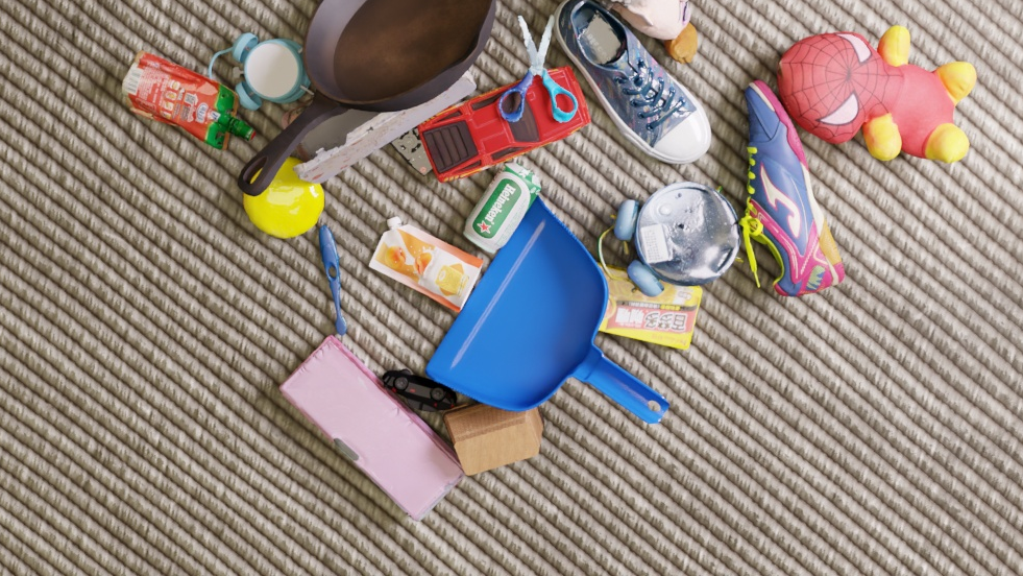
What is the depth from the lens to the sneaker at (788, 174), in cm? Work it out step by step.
Opposite edges: (750, 83), (821, 290)
Physical size across the line of sight ≈ 24.2 cm
Size in the image = √((821 − 750)² + (290 − 83)²) = 219 px
Focal length ≈ 960 px
Depth = focal length × physical size ÷ size in the image = 960 × 24.2 ÷ 219 = 106.1 cm
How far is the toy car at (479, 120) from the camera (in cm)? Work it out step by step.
Opposite edges: (426, 154), (582, 92)
Physical size across the line of sight ≈ 19.0 cm
Size in the image = √((582 − 426)² + (154 − 92)²) = 168 px
Depth = focal length × physical size ÷ size in the image = 960 × 19.0 ÷ 168 = 108.6 cm
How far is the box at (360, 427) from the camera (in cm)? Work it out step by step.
Opposite edges: (303, 363), (443, 498)
Physical size across the line of sight ≈ 22.9 cm
Size in the image = √((443 − 303)² + (498 − 363)²) = 194 px
Depth = focal length × physical size ÷ size in the image = 960 × 22.9 ÷ 194 = 113.3 cm
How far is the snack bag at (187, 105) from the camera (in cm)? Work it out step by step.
Opposite edges: (125, 75), (254, 131)
Physical size across the line of sight ≈ 16.1 cm
Size in the image = √((254 − 125)² + (131 − 75)²) = 141 px
Depth = focal length × physical size ÷ size in the image = 960 × 16.1 ÷ 141 = 109.6 cm
